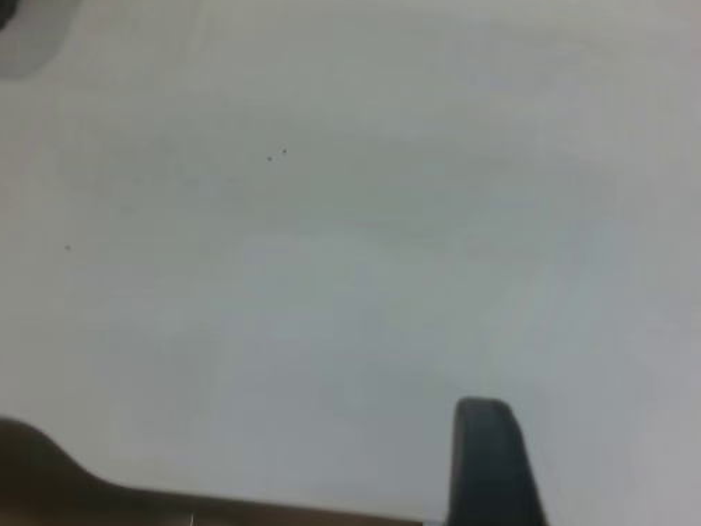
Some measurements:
3D dist the spot at pixel (190, 445) to the spot at pixel (357, 441) = 3 in
the spot at pixel (248, 495) distance from lens = 15 in
depth of the spot at pixel (90, 175) = 17 in
straight-line distance the spot at pixel (603, 486) to the spot at pixel (248, 495) = 6 in
